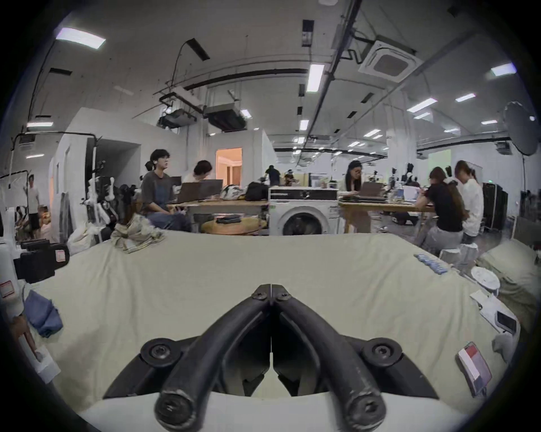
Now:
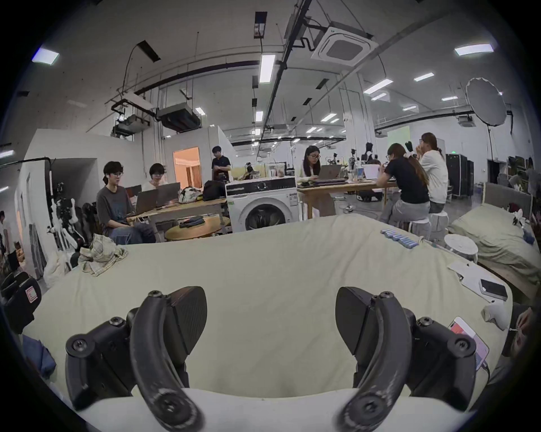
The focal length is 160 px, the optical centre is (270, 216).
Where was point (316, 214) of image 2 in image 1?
[351, 229]
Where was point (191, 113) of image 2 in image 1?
[238, 114]
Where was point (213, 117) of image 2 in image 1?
[258, 120]
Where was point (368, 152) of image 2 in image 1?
[408, 173]
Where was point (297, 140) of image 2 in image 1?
[339, 153]
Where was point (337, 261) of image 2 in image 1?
[372, 276]
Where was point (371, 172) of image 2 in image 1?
[410, 194]
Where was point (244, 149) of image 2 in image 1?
[285, 155]
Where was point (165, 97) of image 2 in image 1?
[213, 96]
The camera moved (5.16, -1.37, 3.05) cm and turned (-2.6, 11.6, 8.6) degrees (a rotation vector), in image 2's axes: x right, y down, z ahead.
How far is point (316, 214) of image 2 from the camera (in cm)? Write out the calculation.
Match in image 1: (351, 229)
Lens distortion: too large to triangulate
Depth by eye ≈ 221.9 cm
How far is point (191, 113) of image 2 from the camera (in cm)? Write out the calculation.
Match in image 1: (238, 114)
Lens distortion: too large to triangulate
Depth by eye ≈ 427.7 cm
